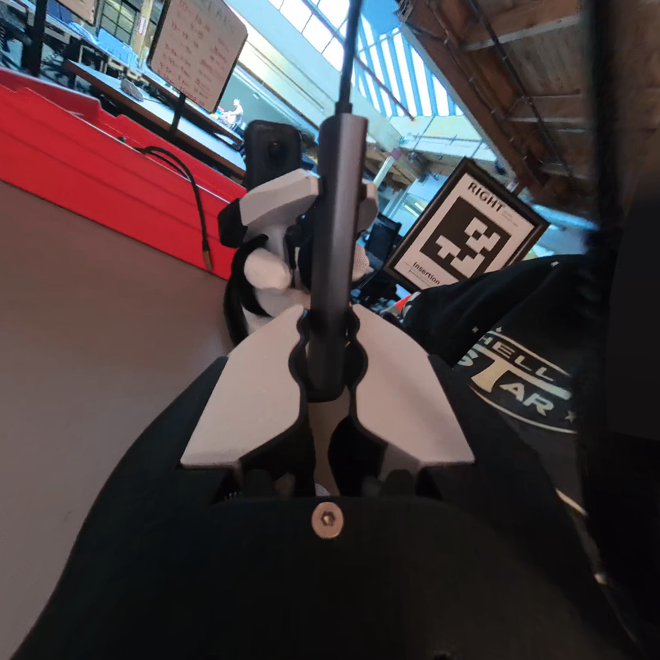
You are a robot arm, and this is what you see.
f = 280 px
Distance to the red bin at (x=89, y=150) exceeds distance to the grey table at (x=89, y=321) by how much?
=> My estimate is 7.4 cm.
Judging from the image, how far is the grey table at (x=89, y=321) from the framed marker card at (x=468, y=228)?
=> Approximately 67.8 cm.
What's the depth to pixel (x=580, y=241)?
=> Close to 451.7 cm.
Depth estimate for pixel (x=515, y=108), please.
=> The camera is 398.6 cm from pixel (x=515, y=108).
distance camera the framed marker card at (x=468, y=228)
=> It's about 62.1 cm away.
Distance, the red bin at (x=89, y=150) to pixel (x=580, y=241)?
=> About 618.1 cm, straight-line.
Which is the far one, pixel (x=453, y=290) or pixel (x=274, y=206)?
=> Pixel (x=453, y=290) is deeper.
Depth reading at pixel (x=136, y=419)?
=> Close to 17.6 cm.
